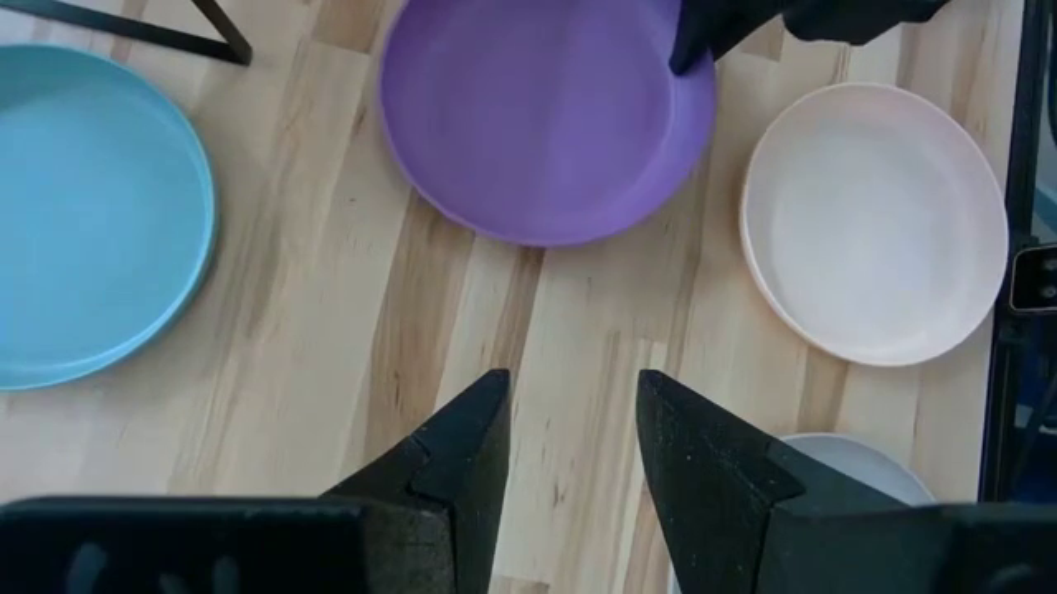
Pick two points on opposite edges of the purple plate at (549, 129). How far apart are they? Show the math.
True size ≈ 19.2 cm
Edge pixels: (385, 122), (712, 122)
Size in pixels = 712 − 385 = 327 px
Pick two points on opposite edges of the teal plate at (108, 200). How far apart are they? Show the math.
True size ≈ 17.0 cm
Edge pixels: (108, 61), (108, 365)
Size in pixels = 365 − 61 = 304 px
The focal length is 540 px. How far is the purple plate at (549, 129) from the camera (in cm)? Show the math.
Depth = focal length × true size / size in pixels = 540 × 19.2 / 327 = 31.7 cm
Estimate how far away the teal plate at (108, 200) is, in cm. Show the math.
Depth = focal length × true size / size in pixels = 540 × 17.0 / 304 = 30.2 cm
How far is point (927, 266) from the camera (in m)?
0.36
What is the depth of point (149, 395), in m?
0.29
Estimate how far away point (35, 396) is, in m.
0.29
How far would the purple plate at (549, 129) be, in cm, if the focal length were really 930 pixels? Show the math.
Depth = focal length × true size / size in pixels = 930 × 19.2 / 327 = 54.6 cm
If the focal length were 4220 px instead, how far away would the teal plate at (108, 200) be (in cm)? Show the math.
Depth = focal length × true size / size in pixels = 4220 × 17.0 / 304 = 236.0 cm
